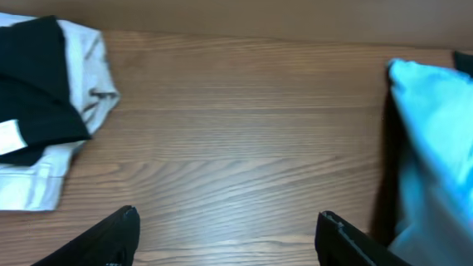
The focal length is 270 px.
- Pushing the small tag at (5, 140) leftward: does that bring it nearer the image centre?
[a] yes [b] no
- b
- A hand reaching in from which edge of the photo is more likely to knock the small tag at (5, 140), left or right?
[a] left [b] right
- a
